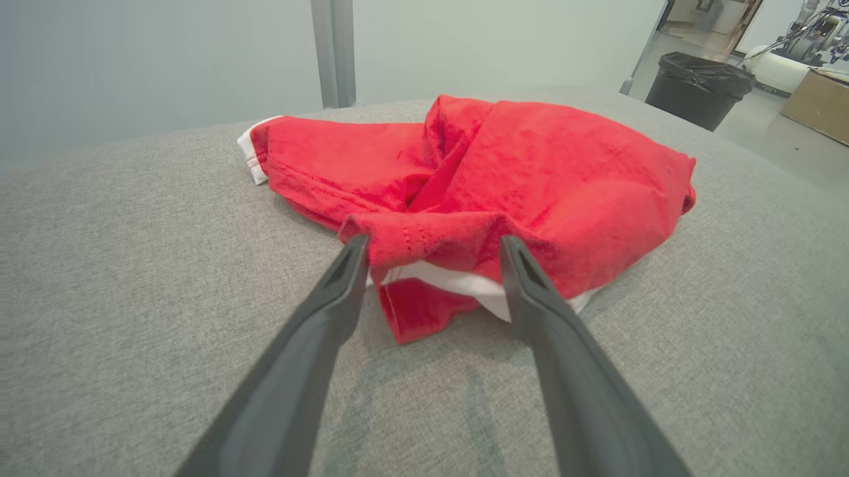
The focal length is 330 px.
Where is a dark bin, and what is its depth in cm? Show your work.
Pixel: (700, 85)
Opposite edges: (657, 73), (734, 103)
Size in pixels = √((734 - 657)² + (103 - 73)²) = 83 px
True size ≈ 23.2 cm
Depth = focal length × true size / size in pixels = 330 × 23.2 / 83 = 92.2 cm
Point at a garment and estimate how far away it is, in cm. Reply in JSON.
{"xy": [532, 171], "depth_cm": 16.2}
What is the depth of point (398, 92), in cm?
70.6
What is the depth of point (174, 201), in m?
0.206
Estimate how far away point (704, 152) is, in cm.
36.4
